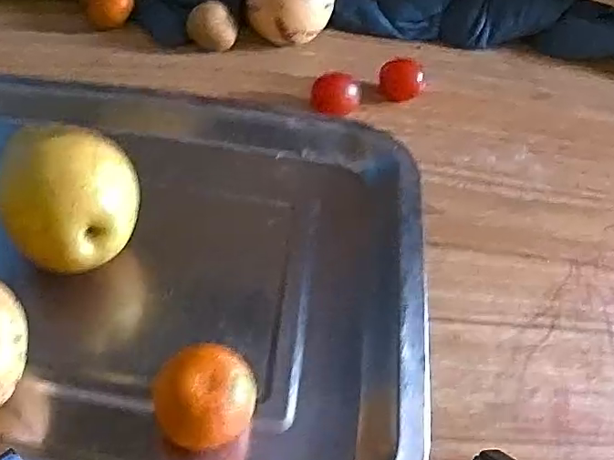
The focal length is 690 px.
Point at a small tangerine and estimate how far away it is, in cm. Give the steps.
Pixel: (204, 396)
Edges: (194, 345), (215, 450)
Size in pixels = √((215 - 194)² + (450 - 345)²) = 107 px
True size ≈ 3.3 cm
Depth = focal length · true size / size in pixels = 690 · 3.3 / 107 = 21.3 cm
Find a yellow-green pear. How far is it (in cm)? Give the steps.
Pixel: (68, 199)
Edges: (54, 274), (79, 126)
Size in pixels = √((79 - 54)² + (274 - 126)²) = 150 px
True size ≈ 5.4 cm
Depth = focal length · true size / size in pixels = 690 · 5.4 / 150 = 24.8 cm
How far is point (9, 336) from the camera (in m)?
0.208
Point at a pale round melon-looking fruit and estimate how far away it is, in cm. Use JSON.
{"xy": [290, 1], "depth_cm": 34.7}
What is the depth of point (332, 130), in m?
0.312
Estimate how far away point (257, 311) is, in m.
0.260
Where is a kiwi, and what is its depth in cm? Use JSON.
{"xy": [212, 25], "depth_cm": 35.7}
